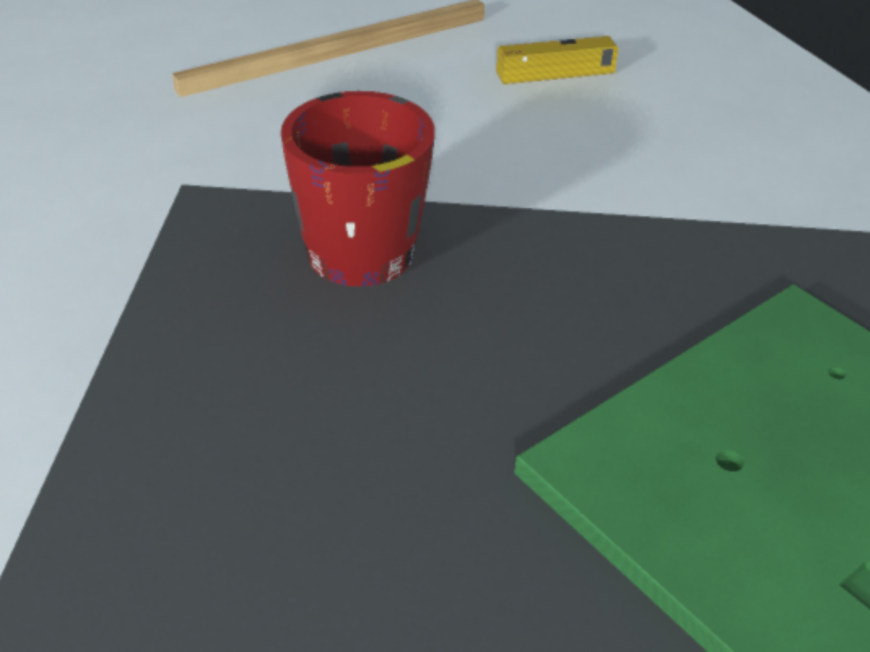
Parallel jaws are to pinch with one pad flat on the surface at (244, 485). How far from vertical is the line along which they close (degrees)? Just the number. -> 0
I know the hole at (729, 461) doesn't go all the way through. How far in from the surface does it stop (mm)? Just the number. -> 5
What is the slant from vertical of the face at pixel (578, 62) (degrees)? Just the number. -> 0
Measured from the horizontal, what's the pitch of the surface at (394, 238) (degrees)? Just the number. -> 82
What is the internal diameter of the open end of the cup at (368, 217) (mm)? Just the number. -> 57
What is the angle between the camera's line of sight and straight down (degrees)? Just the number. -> 48
